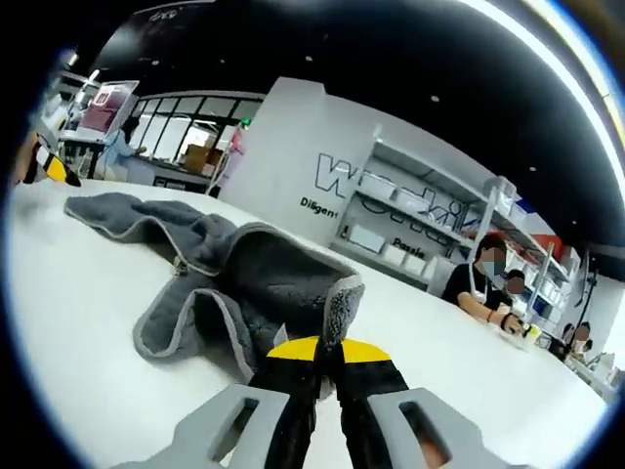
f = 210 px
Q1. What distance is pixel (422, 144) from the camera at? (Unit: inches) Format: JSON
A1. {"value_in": 94.2}

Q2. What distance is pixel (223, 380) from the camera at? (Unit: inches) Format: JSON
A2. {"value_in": 4.9}

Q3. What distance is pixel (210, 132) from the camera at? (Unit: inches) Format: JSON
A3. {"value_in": 125.7}

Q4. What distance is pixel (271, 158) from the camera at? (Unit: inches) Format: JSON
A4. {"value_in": 99.6}

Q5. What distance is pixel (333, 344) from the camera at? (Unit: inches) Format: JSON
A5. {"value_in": 4.1}

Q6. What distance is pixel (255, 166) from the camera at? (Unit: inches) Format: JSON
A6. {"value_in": 99.7}

